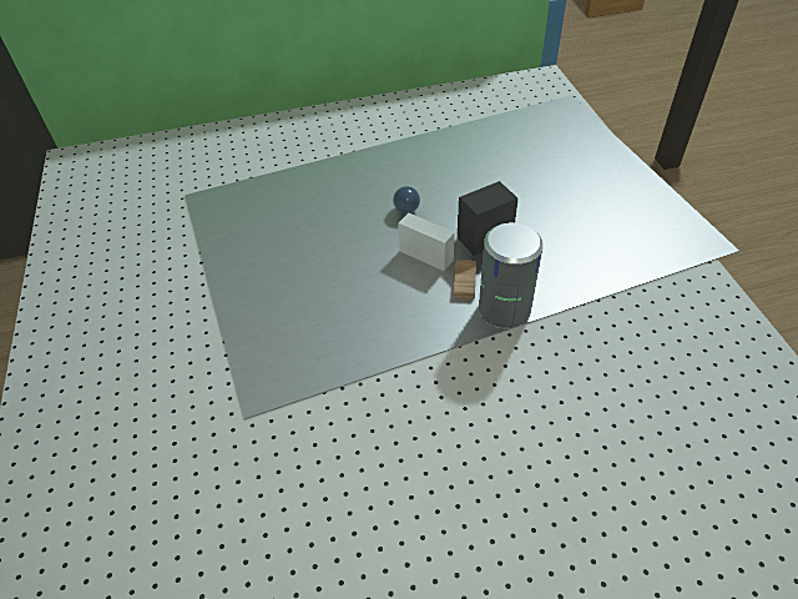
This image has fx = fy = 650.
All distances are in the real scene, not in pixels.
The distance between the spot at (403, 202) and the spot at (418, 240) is 88 mm.
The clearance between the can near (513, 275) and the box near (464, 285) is 8 mm.
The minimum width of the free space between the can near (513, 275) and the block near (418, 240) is 69 mm.
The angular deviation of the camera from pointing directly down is 42°.
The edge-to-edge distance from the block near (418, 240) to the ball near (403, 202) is 45 mm.
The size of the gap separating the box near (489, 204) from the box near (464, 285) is 19 mm.
